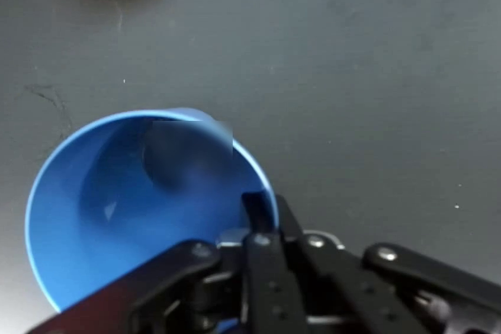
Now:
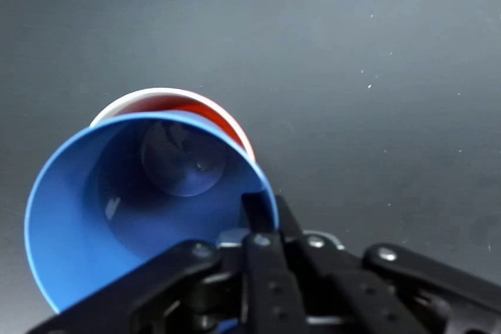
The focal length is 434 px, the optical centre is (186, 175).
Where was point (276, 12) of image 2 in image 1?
out of view
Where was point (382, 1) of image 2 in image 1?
out of view
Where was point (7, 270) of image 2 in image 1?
out of view
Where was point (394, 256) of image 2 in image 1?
on the gripper
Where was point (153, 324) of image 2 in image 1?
on the gripper
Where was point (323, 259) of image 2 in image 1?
on the gripper
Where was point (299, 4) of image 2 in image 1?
out of view
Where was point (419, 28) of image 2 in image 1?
out of view
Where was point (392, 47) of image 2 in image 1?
out of view
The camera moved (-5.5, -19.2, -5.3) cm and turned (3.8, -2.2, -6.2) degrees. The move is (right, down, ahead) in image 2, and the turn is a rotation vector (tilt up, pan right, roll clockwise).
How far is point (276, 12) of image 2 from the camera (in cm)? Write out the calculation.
Match in image 1: out of view, so can't triangulate
Estimated depth ≈ 34.1 cm
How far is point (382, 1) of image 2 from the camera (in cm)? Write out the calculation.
Match in image 1: out of view, so can't triangulate
Estimated depth ≈ 32.8 cm
